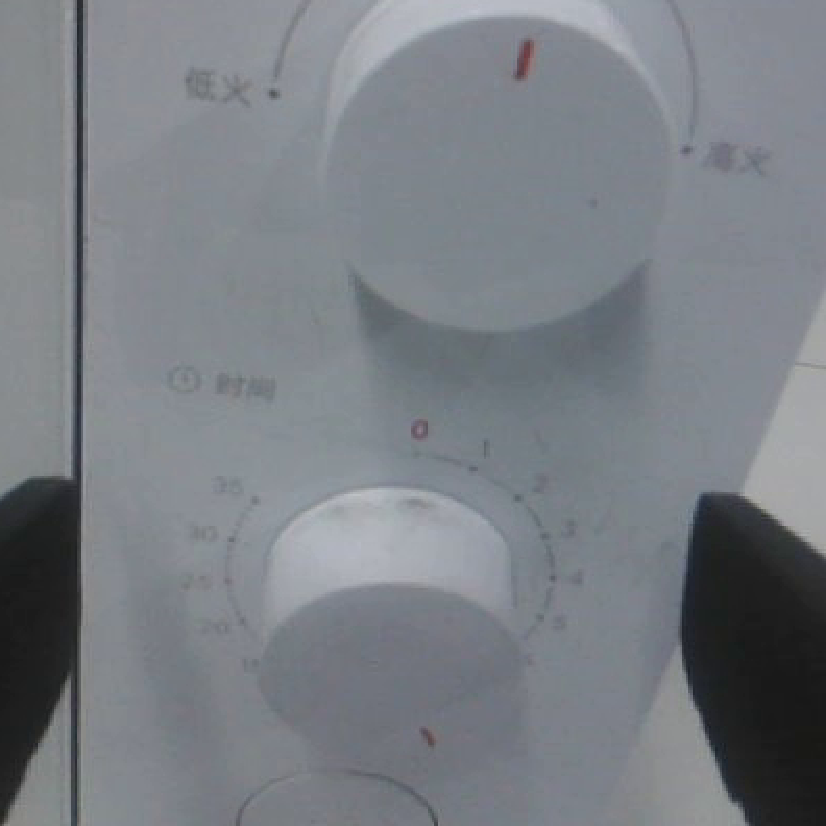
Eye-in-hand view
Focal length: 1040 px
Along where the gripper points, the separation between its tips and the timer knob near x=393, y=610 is 0.9 centimeters.
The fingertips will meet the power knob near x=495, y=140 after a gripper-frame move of 1.0 centimeters to the right, 4.9 centimeters up and 0.1 centimeters back.
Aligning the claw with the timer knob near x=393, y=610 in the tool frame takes 0.0 centimeters to the left and 1.4 centimeters down.
